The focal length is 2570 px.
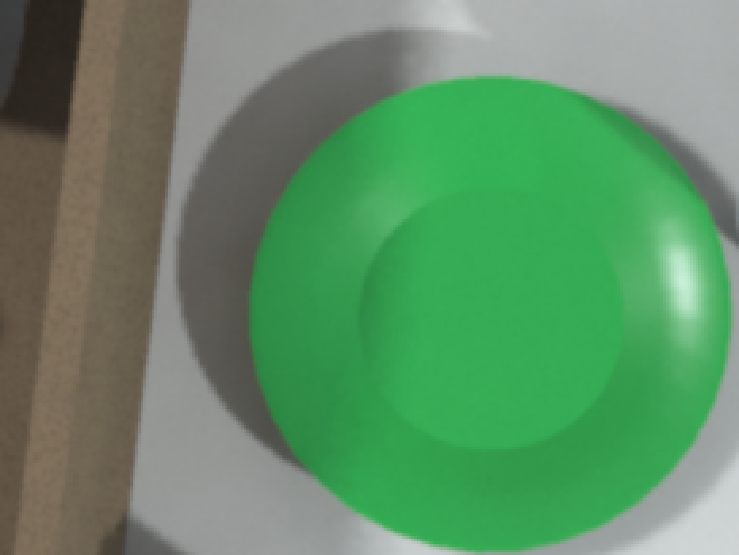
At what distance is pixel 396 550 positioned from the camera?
83.1 cm

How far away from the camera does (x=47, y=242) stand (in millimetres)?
851

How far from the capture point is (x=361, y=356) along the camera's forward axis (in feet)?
2.748

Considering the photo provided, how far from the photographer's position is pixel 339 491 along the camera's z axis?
0.815m

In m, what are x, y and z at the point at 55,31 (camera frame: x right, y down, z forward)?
(-0.105, -0.083, 0.863)

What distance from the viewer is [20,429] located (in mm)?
841

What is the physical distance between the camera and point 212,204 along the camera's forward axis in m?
0.853

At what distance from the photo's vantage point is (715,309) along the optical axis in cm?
81.9

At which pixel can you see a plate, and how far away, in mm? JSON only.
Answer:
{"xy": [491, 315], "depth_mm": 838}

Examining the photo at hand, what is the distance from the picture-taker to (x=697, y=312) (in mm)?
822
